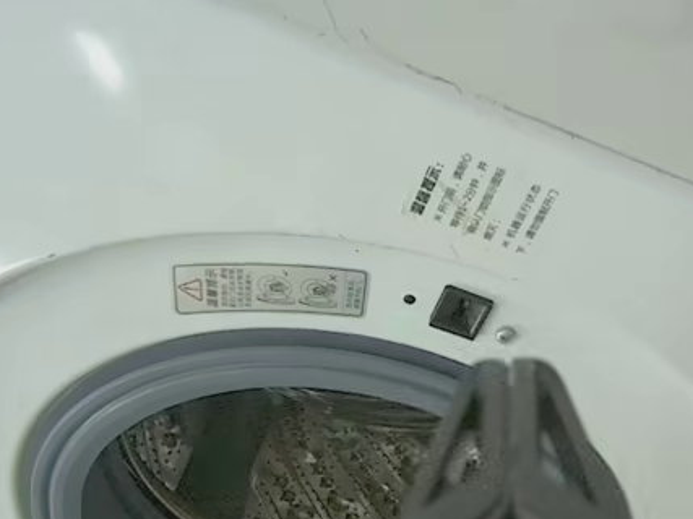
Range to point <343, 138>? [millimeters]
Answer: About 282 mm from the camera.
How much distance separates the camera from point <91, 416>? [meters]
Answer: Around 0.411 m.
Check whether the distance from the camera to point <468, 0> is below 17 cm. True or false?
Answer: false
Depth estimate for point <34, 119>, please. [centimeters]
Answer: That's 30.0 cm.
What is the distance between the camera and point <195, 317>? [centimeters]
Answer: Around 36.6 cm.
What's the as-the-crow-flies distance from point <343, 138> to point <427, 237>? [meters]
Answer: That's roughly 0.047 m.
